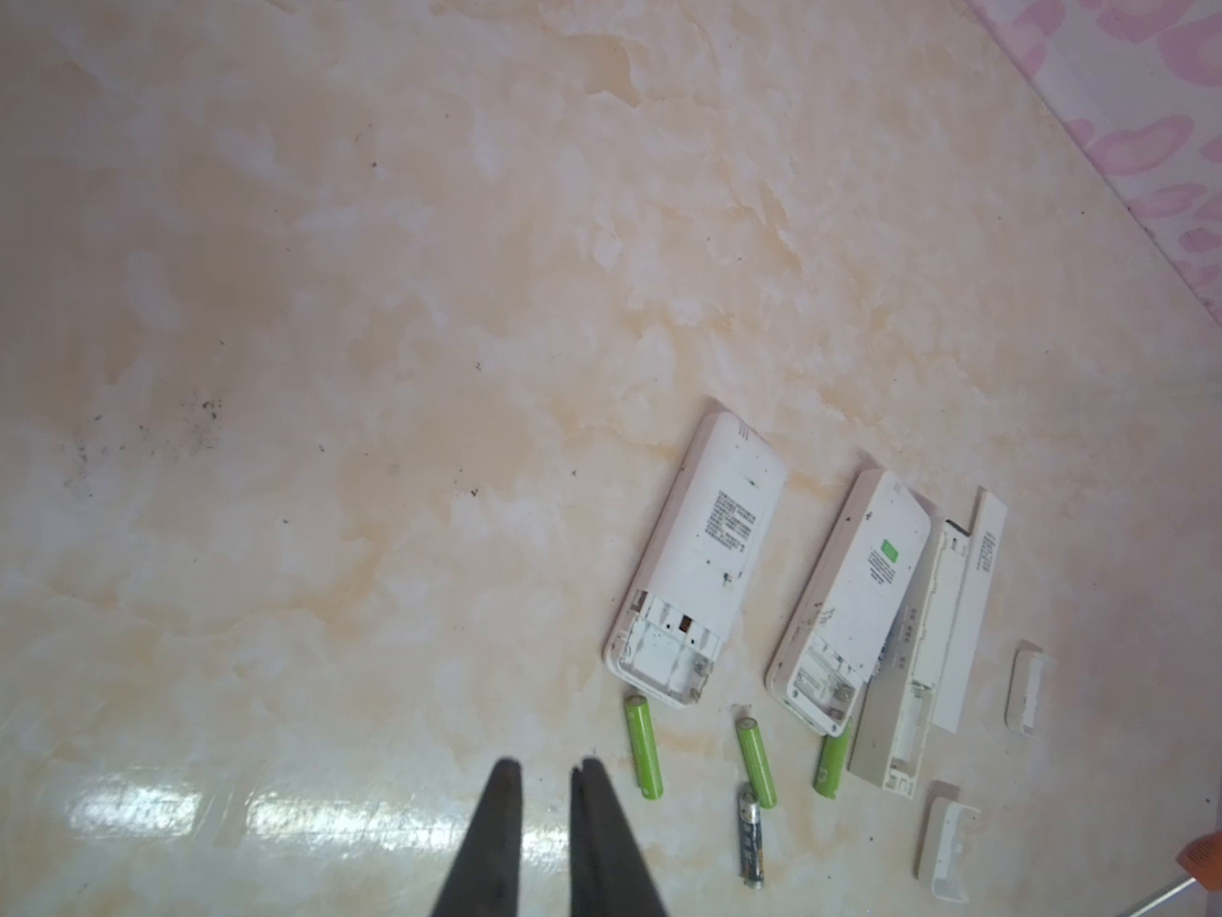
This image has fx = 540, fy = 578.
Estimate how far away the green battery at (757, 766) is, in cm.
26.4
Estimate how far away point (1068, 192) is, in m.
0.431
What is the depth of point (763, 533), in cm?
27.2
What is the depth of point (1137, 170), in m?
0.484
